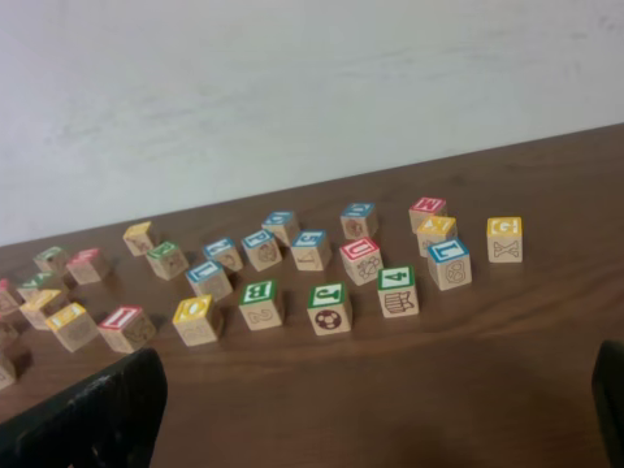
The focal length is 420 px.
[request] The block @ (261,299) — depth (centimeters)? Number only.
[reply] 36.0
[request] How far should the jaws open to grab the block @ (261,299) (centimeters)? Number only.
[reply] 3.4
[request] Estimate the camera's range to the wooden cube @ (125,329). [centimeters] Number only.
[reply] 36.5
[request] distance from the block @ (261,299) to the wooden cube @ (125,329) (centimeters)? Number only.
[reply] 12.4
